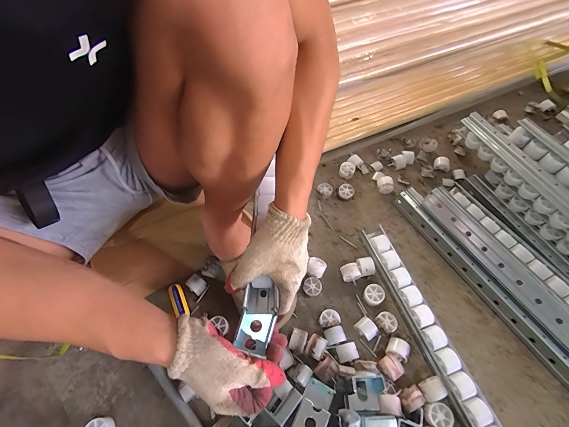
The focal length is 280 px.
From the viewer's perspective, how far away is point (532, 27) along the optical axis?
102.4 centimetres

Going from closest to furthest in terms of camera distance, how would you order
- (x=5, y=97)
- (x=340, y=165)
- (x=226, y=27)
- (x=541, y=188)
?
(x=226, y=27) → (x=5, y=97) → (x=541, y=188) → (x=340, y=165)

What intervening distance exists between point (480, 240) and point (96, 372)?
708mm

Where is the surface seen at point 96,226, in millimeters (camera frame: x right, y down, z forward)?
(-311, 22, 469)

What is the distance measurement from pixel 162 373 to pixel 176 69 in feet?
1.458

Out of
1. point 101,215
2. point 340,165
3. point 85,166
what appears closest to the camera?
point 85,166

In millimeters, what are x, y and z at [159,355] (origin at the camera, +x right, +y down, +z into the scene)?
(-129, 146, 293)

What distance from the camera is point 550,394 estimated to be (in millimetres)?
457

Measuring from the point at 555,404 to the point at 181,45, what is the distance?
70.2cm

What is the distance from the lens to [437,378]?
44.9 centimetres

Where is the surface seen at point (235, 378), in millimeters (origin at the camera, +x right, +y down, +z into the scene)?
(-51, 171, 296)

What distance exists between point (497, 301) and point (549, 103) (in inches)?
26.37

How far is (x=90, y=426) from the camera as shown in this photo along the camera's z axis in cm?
41.5

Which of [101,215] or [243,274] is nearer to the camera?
[243,274]

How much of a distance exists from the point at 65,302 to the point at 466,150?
0.836m

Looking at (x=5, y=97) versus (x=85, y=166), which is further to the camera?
(x=85, y=166)

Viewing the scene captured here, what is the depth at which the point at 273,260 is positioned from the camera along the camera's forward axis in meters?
0.342

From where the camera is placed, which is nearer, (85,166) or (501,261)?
(85,166)

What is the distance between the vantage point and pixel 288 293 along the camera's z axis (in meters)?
0.363

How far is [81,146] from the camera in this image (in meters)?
0.344

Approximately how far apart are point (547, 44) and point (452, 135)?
632mm

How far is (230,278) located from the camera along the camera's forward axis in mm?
360

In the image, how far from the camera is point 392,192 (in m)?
0.663
